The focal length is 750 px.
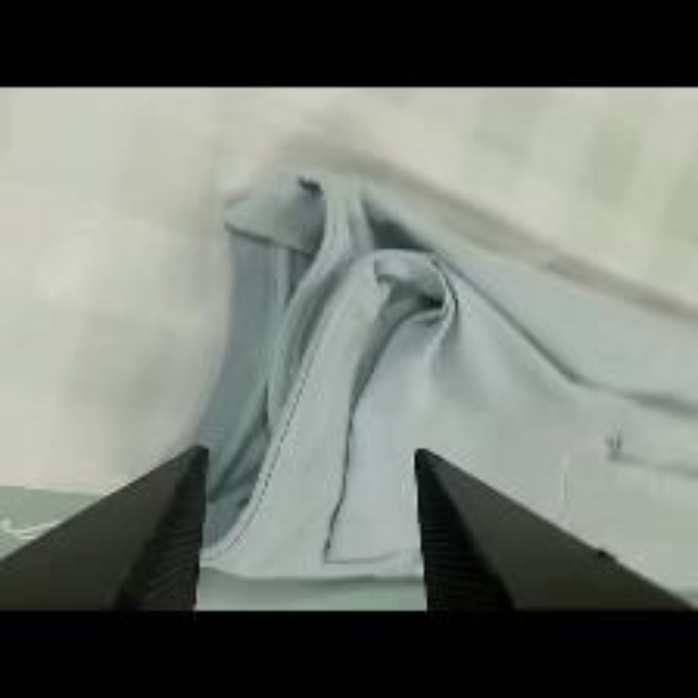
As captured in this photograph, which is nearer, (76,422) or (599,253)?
(76,422)

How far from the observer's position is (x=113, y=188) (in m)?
0.290

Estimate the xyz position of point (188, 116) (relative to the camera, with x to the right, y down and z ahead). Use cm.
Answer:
(-5.4, -9.7, 29.6)

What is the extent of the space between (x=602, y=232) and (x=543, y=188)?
2.19 inches

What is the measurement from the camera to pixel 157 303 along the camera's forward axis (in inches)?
12.28

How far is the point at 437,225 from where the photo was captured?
36.8 centimetres

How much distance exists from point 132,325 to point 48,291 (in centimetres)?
3.6

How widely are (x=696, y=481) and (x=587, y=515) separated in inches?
4.09

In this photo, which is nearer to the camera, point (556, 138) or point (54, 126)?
point (54, 126)

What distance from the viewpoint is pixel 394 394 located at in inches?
14.46

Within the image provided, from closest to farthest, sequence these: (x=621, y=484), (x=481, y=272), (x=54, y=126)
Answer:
(x=54, y=126), (x=481, y=272), (x=621, y=484)

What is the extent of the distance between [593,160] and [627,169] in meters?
0.029

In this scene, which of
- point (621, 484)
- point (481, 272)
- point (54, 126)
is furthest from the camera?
point (621, 484)

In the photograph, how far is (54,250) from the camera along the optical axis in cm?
28.6

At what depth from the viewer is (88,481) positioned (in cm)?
31.8

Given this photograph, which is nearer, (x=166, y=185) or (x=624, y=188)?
(x=166, y=185)

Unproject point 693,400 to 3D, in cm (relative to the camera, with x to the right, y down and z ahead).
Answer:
(24.0, 2.6, 48.8)

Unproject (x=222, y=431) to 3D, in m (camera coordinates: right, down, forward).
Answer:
(-0.045, 0.031, 0.329)

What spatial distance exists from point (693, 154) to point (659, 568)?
280 millimetres

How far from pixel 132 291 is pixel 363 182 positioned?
111 millimetres

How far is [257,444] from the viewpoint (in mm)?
332

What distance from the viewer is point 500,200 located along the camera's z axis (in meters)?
0.385

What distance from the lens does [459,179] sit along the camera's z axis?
0.369 m
